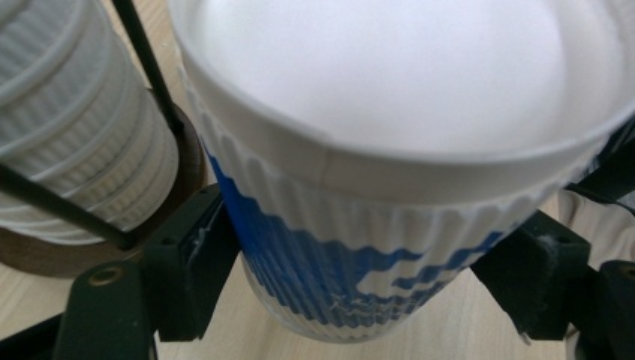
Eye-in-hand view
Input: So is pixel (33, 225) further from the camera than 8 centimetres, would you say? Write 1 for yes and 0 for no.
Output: 1
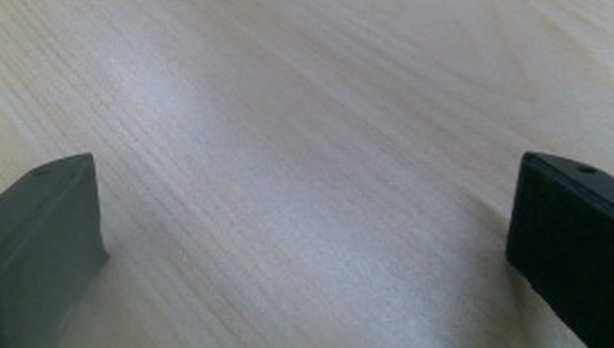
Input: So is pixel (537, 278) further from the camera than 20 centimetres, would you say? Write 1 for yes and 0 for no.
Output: 0
